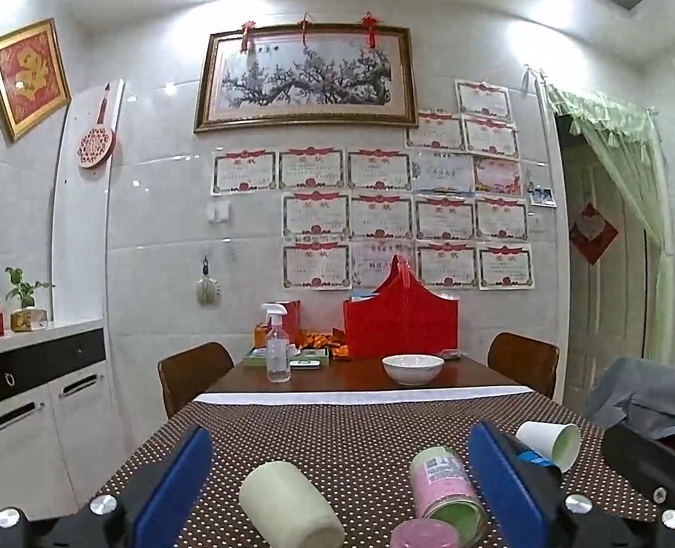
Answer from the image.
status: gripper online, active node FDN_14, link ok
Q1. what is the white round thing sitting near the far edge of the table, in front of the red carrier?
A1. It's a white bowl.

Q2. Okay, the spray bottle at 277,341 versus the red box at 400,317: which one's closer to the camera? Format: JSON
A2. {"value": "spray bottle"}

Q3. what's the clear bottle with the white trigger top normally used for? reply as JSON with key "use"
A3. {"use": "spraying liquid"}

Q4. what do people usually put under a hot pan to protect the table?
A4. a trivet

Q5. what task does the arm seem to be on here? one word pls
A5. Grasping

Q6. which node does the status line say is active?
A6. The active node is FDN_14.

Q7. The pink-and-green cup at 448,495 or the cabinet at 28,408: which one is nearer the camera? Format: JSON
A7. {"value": "pink-and-green cup"}

